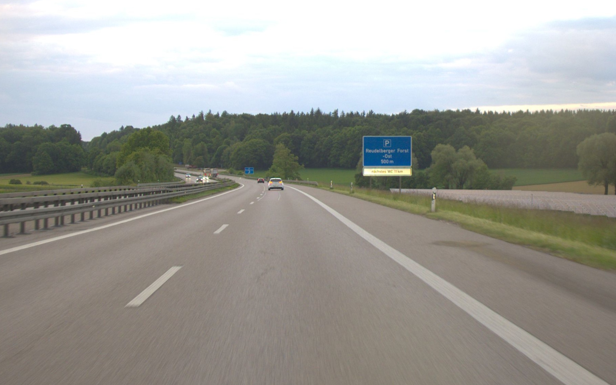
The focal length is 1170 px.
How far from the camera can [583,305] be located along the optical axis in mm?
13724

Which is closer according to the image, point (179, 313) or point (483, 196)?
point (179, 313)

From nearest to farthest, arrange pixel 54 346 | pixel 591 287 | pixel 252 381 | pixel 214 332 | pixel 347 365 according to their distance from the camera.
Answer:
pixel 252 381
pixel 347 365
pixel 54 346
pixel 214 332
pixel 591 287

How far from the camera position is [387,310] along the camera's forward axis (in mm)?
13221

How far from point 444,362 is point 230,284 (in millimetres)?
6888

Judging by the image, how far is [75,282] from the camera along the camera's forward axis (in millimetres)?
16644

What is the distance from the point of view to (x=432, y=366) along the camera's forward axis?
30.7ft

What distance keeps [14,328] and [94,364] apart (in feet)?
8.37

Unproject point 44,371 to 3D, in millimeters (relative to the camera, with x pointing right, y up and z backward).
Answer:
(-2044, -1376, -9096)

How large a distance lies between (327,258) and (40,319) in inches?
365

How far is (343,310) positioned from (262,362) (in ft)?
12.6

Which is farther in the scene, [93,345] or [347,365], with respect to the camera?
[93,345]

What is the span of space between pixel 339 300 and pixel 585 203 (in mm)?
17486

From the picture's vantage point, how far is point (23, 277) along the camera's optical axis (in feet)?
57.7

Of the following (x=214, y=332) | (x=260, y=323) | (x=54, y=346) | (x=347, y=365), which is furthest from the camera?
(x=260, y=323)

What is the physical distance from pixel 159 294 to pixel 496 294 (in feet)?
14.1

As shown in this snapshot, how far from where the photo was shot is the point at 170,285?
16089 millimetres

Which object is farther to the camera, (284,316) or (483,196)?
(483,196)

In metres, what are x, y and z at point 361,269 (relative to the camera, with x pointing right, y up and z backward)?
(0.85, -1.22, -18.77)

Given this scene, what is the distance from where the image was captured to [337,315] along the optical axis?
1263cm

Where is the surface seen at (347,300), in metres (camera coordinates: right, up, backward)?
(0.48, -1.30, -14.21)

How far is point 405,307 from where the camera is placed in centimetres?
1351

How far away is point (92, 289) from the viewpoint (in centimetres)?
1559
